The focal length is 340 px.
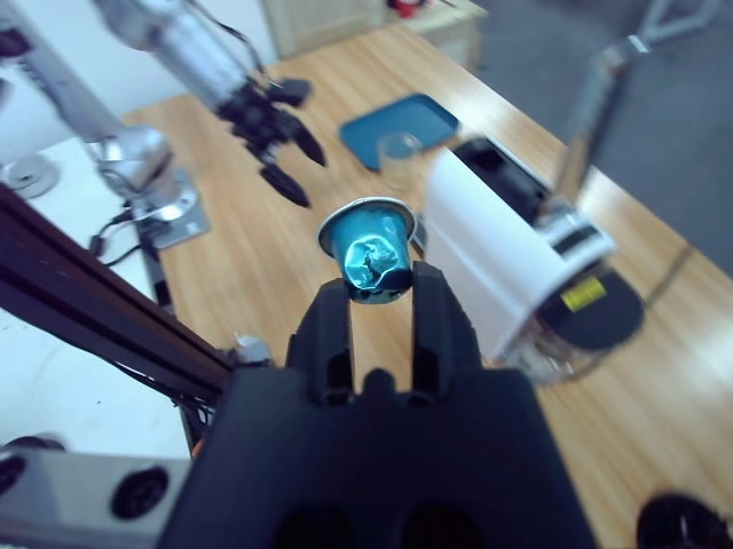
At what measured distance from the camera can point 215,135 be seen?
0.75m

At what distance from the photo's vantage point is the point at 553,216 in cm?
32.4

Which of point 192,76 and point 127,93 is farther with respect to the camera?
point 127,93

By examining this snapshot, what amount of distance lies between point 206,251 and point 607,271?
592 millimetres

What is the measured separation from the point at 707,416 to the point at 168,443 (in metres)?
0.70

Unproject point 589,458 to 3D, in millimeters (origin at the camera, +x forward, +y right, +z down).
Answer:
(415, 262, 206)

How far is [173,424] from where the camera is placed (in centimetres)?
45.5

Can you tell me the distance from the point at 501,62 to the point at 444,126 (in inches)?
76.37

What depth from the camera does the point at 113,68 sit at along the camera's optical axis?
761 mm

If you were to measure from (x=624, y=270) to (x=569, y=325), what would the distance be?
0.31m

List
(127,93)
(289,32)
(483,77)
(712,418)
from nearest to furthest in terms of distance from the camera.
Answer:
1. (712,418)
2. (127,93)
3. (289,32)
4. (483,77)

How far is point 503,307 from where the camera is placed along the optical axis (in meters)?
0.37

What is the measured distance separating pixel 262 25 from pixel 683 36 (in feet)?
9.87

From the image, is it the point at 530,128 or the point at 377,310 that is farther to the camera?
the point at 530,128

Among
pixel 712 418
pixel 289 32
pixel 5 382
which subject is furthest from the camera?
pixel 289 32

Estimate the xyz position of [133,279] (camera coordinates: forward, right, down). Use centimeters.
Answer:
(57.6, -41.2, -1.9)

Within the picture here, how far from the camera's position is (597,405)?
0.45m

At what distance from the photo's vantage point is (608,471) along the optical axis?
40.7 centimetres

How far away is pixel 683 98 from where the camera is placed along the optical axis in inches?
74.89

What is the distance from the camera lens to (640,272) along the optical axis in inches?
21.15

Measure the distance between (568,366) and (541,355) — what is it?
29 millimetres

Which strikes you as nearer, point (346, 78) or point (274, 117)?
point (274, 117)

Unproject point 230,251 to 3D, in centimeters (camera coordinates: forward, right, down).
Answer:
(59.4, -25.3, -6.9)
